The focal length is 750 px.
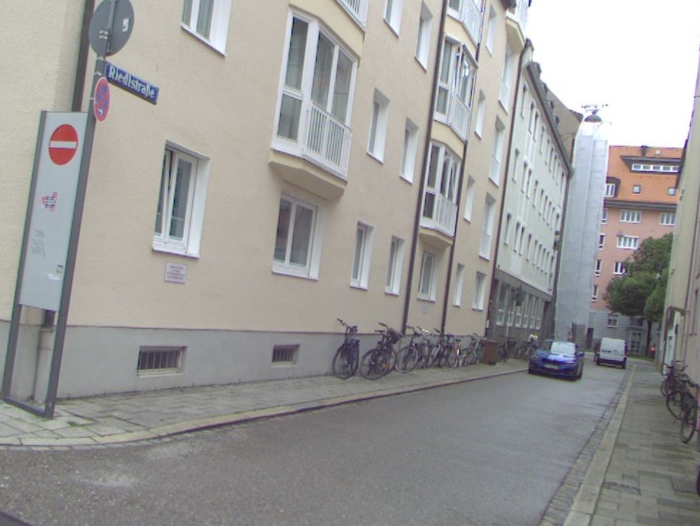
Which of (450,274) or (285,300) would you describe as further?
(450,274)

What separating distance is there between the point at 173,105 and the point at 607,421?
1136cm

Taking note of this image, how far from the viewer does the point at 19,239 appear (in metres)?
7.65

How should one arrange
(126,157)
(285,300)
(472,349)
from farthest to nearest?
(472,349) → (285,300) → (126,157)

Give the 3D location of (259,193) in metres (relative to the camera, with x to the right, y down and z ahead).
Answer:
(-1.44, -1.06, 11.88)

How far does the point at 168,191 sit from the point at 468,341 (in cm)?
1925

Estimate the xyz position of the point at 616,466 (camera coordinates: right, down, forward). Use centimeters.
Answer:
(331, 246, 972)

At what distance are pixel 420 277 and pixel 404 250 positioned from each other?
5.75ft

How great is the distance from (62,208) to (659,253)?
7822 centimetres

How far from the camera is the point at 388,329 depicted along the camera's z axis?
1876cm

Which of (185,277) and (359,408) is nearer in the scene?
(185,277)

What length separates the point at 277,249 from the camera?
12.7 m

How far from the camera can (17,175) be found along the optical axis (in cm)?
761

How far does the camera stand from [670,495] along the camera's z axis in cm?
826

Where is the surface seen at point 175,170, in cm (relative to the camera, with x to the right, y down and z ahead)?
(-236, -120, 1001)

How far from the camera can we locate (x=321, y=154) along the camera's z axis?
43.6ft

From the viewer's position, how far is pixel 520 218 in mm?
35276

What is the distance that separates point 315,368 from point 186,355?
4.65 metres

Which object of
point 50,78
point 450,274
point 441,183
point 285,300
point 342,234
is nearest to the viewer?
point 50,78

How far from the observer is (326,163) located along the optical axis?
44.2 ft

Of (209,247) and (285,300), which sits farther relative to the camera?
(285,300)

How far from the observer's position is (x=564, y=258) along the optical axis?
172 feet

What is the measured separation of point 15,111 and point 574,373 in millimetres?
25026
